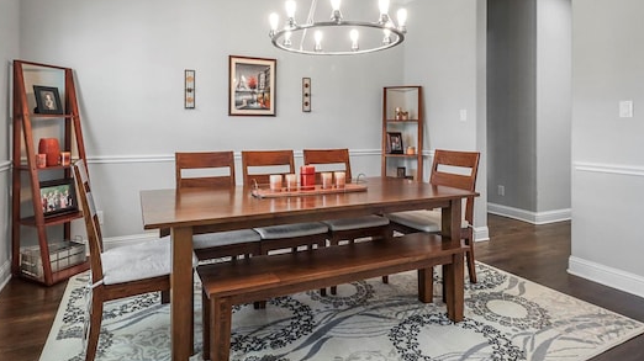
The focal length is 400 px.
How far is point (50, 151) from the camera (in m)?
3.13
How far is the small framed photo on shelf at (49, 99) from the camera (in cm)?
320.1
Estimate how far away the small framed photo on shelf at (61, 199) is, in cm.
315.0
